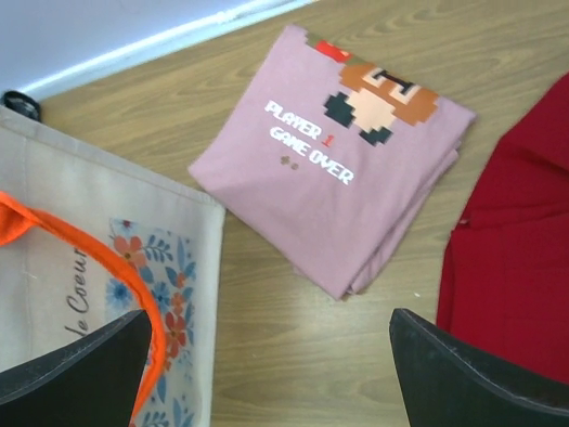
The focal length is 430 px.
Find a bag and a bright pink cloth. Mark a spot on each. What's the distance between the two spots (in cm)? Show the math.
Bag: pixel (100, 238), depth ~ 35.1 cm
Bright pink cloth: pixel (333, 149), depth ~ 43.9 cm
Offset in the image plane ~ 22.5 cm
Depth offset = 43.9 - 35.1 = 8.8 cm
Distance = sqrt(offset in the image plane**2 + depth offset**2) = sqrt(22.5**2 + 8.8**2) = 24.2 cm
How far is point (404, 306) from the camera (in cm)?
41.3
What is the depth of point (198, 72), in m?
0.556
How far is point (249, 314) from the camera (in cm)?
48.0
